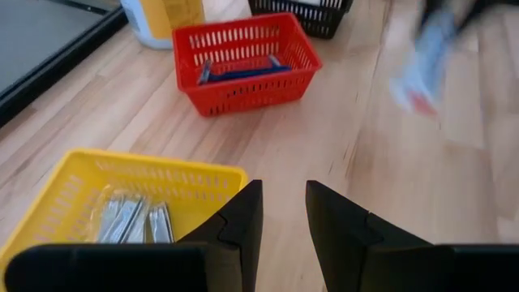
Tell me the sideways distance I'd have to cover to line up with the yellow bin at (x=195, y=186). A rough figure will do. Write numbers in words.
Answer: Left: sixty-six millimetres.
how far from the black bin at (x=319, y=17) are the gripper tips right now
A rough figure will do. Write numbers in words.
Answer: Three hundred forty-two millimetres.
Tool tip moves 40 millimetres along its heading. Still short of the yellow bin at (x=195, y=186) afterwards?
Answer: Yes.
